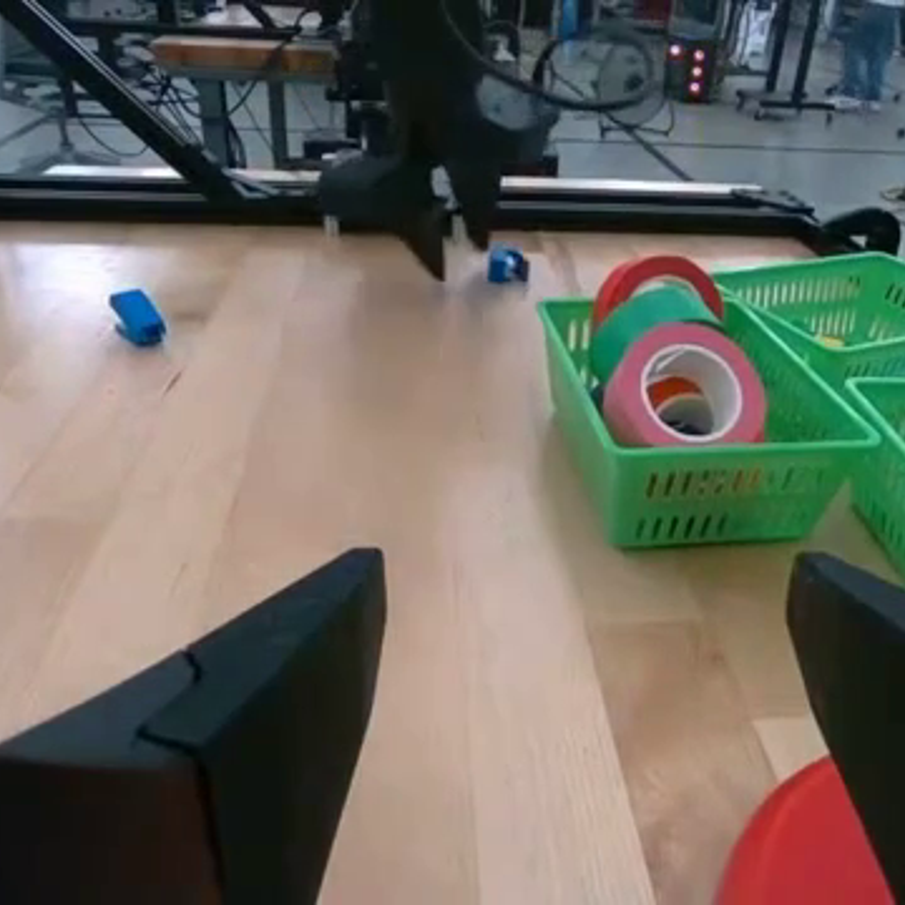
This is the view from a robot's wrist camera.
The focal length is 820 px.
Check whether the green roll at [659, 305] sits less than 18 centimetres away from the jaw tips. No
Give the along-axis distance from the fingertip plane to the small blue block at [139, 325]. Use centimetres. 37.2 centimetres more.
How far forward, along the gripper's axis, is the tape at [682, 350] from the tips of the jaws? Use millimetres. Approx. 236 millimetres.
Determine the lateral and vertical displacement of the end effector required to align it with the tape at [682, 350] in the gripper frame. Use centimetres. Shift 5.5 centimetres right and 2.3 centimetres down.
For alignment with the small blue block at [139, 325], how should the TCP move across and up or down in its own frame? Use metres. Shift 0.234 metres left and 0.040 metres down.
